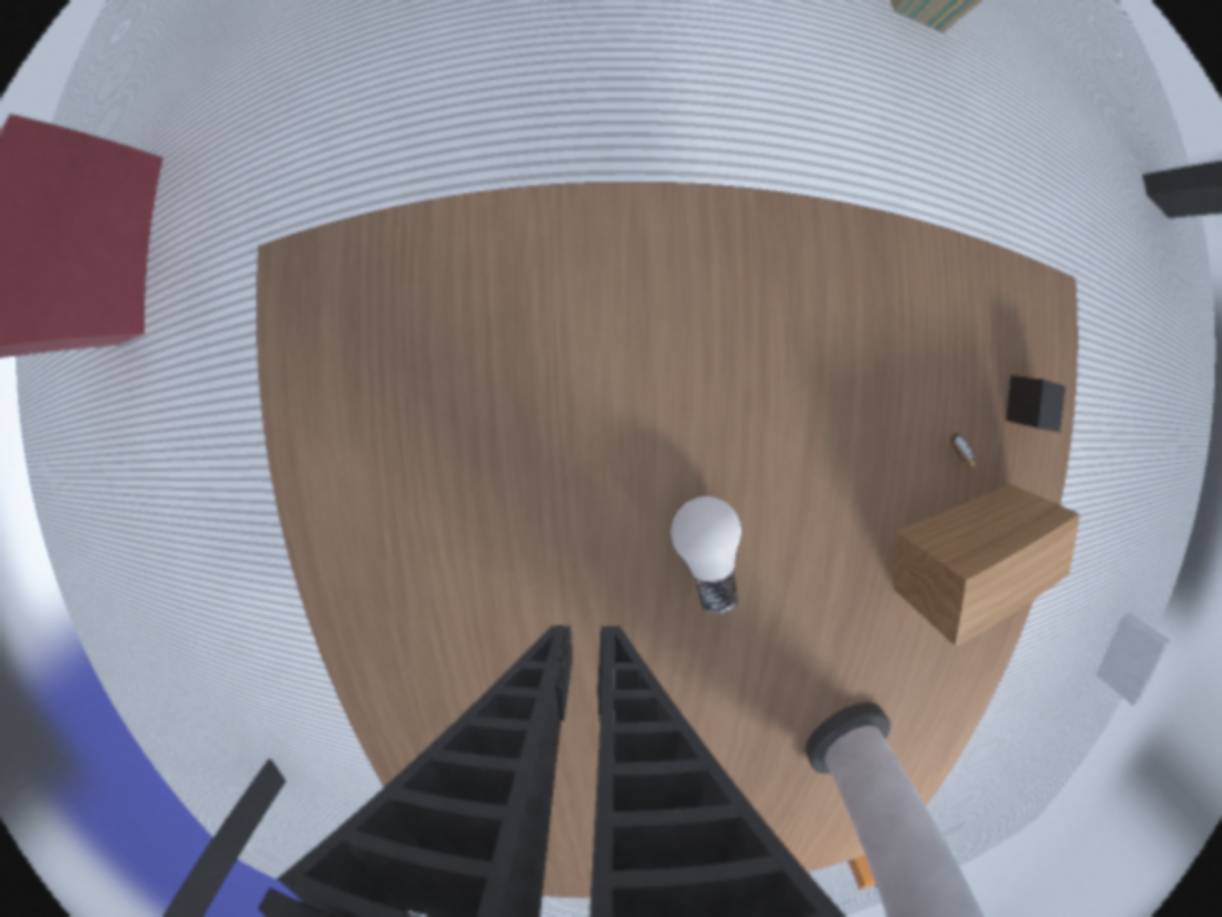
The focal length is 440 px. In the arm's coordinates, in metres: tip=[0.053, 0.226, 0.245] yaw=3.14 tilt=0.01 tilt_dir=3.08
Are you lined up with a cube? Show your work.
Cube: at (1035, 404)
Where the gripper would land: (598, 492)
Offset right in the picture ≈ 0.345 m
Offset up in the picture ≈ 0.068 m
Picture right, in the arm's axes = (cos(yaw), sin(yaw)) = (cos(3.14), sin(3.14)) = (-1.000, 0.002)
Picture up, in the arm's axes = (-sin(yaw), cos(yaw)) = (-0.002, -1.000)
Move = offset right · picture right + offset up · picture up = 0.345 · (-1.000, 0.002) + 0.068 · (-0.002, -1.000) = (-0.345, -0.067) m
Target = tip + move = (0.053, 0.226) + (-0.345, -0.067) = (-0.292, 0.159) m
Distance to move = √((-0.345)² + (-0.067)²) = 0.351 m
Lined up (within 0.02 m)? 0.351 ≥ 0.02, so no
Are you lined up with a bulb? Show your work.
Bulb: at (709, 549)
Where the gripper would land: (598, 492)
Offset right in the picture ≈ 0.063 m
Offset up in the picture ≈ -0.022 m
Picture right, in the arm's axes = (cos(yaw), sin(yaw)) = (cos(3.14), sin(3.14)) = (-1.000, 0.002)
Picture up, in the arm's axes = (-sin(yaw), cos(yaw)) = (-0.002, -1.000)
Move = offset right · picture right + offset up · picture up = 0.063 · (-1.000, 0.002) + (-0.022) · (-0.002, -1.000) = (-0.063, 0.022) m
Target = tip + move = (0.053, 0.226) + (-0.063, 0.022) = (-0.010, 0.248) m
Distance to move = √((-0.063)² + 0.022²) = 0.067 m
Lined up (within 0.02 m)? 0.067 ≥ 0.02, so no
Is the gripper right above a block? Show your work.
Block: at (984, 560)
Where the gripper would land: (598, 492)
Offset right in the picture ≈ 0.252 m
Offset up in the picture ≈ -0.033 m
Picture right, in the arm's axes = (cos(yaw), sin(yaw)) = (cos(3.14), sin(3.14)) = (-1.000, 0.002)
Picture up, in the arm's axes = (-sin(yaw), cos(yaw)) = (-0.002, -1.000)
Move = offset right · picture right + offset up · picture up = 0.252 · (-1.000, 0.002) + (-0.033) · (-0.002, -1.000) = (-0.252, 0.034) m
Target = tip + move = (0.053, 0.226) + (-0.252, 0.034) = (-0.199, 0.260) m
Distance to move = √((-0.252)² + 0.034²) = 0.254 m
Lined up (within 0.02 m)? 0.254 ≥ 0.02, so no
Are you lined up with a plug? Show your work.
Plug: at (963, 449)
Where the gripper would land: (598, 492)
Offset right in the picture ≈ 0.278 m
Offset up in the picture ≈ 0.026 m
Picture right, in the arm's axes = (cos(yaw), sin(yaw)) = (cos(3.14), sin(3.14)) = (-1.000, 0.002)
Picture up, in the arm's axes = (-sin(yaw), cos(yaw)) = (-0.002, -1.000)
Move = offset right · picture right + offset up · picture up = 0.278 · (-1.000, 0.002) + 0.026 · (-0.002, -1.000) = (-0.278, -0.025) m
Target = tip + move = (0.053, 0.226) + (-0.278, -0.025) = (-0.225, 0.201) m
Distance to move = √((-0.278)² + (-0.025)²) = 0.279 m
Lined up (within 0.02 m)? 0.279 ≥ 0.02, so no
